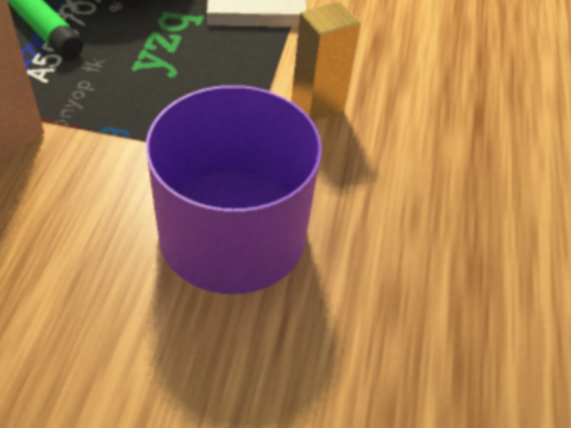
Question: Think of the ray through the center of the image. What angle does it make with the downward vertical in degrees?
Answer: 39

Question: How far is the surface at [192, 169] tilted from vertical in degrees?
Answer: 1

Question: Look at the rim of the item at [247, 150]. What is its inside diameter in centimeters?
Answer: 7.0

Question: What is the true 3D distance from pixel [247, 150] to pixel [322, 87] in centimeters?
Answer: 5.9

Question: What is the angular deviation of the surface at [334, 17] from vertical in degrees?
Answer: 90

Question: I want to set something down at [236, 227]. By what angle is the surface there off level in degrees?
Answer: 90

